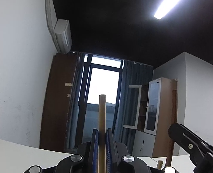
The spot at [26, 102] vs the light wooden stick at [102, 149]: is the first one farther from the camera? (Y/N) Y
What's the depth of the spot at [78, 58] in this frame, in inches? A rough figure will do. 88 in, roughly.
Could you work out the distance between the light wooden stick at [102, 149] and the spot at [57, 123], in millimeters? I get 2083 mm.
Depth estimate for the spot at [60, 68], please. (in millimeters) Its depth is about 2126 mm.
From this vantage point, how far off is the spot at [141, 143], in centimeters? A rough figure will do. 240 cm.
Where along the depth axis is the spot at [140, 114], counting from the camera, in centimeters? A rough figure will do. About 273 cm from the camera.
